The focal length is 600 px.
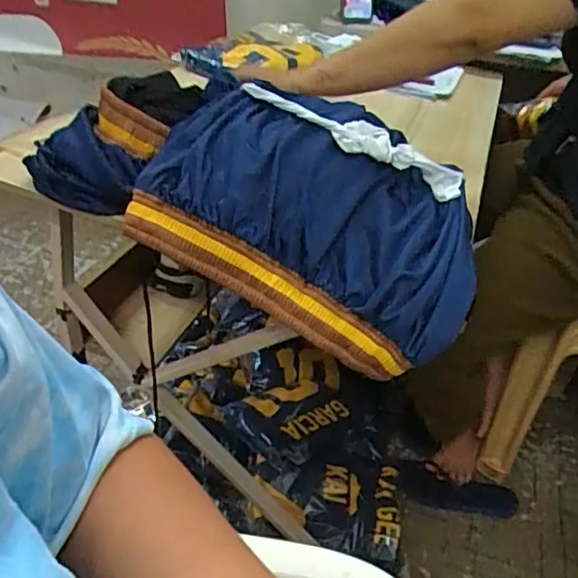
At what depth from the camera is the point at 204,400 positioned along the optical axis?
119.6 centimetres

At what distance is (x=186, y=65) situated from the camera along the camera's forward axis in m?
1.17

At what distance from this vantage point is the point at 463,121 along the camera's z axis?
1028mm

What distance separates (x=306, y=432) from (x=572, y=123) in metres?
0.69

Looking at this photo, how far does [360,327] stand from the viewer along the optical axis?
59.5 cm

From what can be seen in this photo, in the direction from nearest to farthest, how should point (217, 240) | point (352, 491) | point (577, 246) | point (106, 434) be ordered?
point (106, 434)
point (217, 240)
point (577, 246)
point (352, 491)

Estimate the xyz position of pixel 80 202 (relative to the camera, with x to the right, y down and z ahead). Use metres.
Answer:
(-0.239, -0.099, 0.683)

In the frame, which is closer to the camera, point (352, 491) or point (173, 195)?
point (173, 195)

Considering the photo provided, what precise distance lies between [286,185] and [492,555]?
83.2 centimetres

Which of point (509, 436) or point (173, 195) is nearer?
point (173, 195)

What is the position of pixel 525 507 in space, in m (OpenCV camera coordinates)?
(0.467, 0.430, 1.174)

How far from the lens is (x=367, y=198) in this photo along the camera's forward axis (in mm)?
631

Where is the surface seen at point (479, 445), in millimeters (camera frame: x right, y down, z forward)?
(379, 311, 1184)

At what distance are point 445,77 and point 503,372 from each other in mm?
569

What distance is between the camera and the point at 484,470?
3.915 feet

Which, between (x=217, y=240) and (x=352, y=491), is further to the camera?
(x=352, y=491)

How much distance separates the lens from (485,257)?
103.5 centimetres

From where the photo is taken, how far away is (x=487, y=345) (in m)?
1.09

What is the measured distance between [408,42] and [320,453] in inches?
28.85

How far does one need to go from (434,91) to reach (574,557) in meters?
0.91

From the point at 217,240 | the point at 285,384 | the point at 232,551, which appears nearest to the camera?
the point at 232,551

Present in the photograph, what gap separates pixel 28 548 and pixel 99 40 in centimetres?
201.7

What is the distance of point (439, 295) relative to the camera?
61.2 cm
